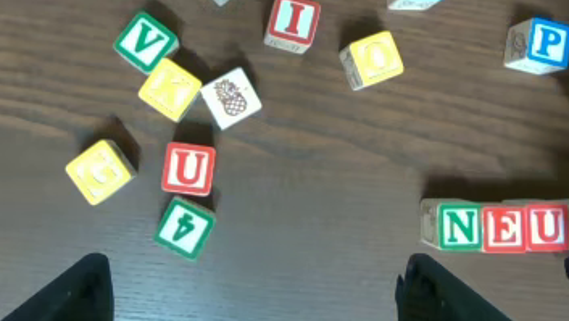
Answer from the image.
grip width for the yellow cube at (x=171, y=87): 3.2 cm
